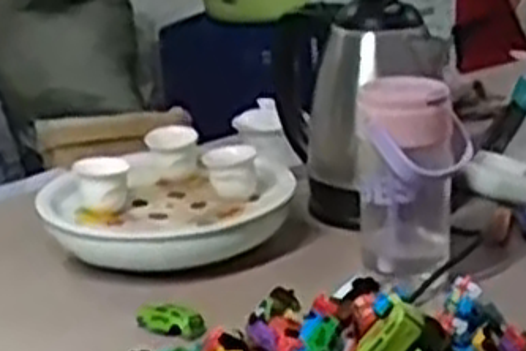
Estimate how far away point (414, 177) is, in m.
0.88
